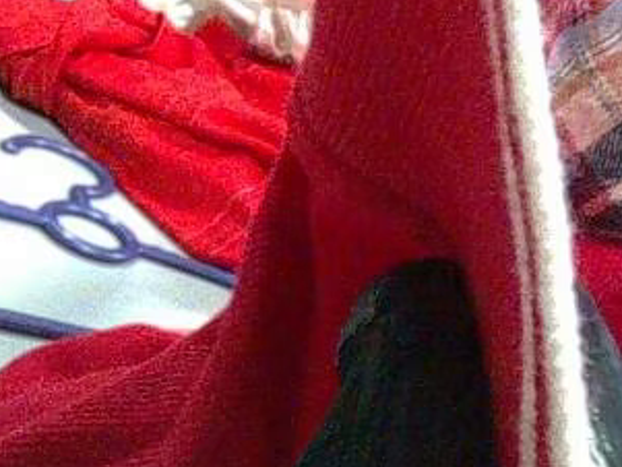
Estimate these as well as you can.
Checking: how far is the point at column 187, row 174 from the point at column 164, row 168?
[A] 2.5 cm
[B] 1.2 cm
[B] 1.2 cm
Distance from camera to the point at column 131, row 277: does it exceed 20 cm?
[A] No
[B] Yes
[B] Yes
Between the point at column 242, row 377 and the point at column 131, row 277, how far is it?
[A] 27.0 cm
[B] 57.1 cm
[A] 27.0 cm
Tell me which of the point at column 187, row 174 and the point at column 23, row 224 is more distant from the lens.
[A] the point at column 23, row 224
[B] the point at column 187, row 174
[B] the point at column 187, row 174
